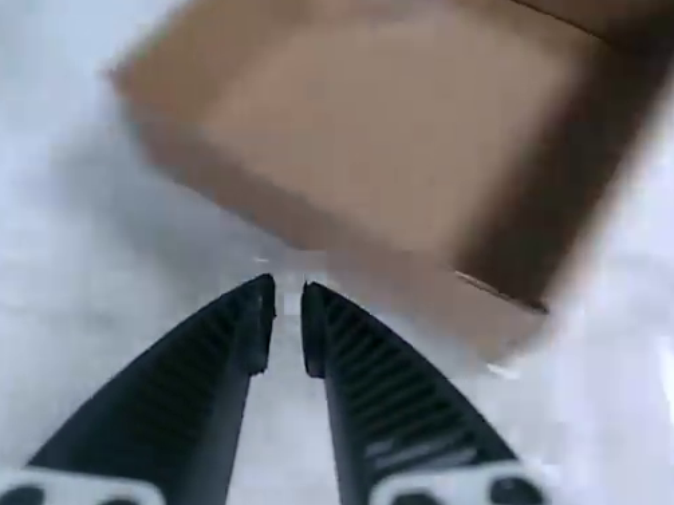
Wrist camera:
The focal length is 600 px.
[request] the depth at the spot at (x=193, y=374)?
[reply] About 10.6 cm.
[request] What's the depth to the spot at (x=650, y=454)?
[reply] About 19.8 cm.
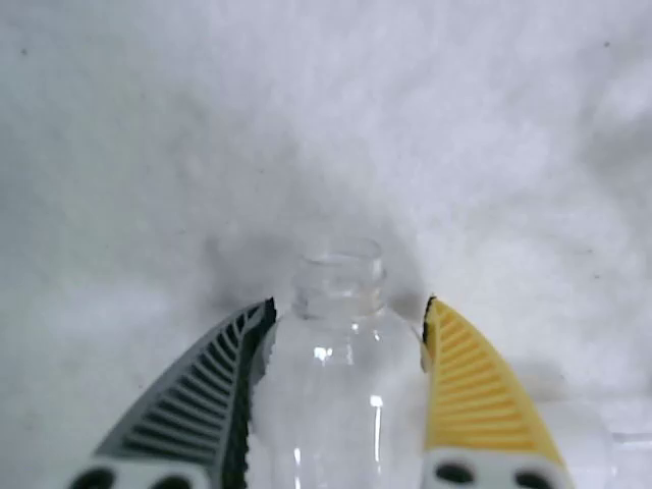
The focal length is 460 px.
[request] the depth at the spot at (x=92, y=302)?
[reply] About 13.5 cm.
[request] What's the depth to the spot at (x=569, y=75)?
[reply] About 11.5 cm.
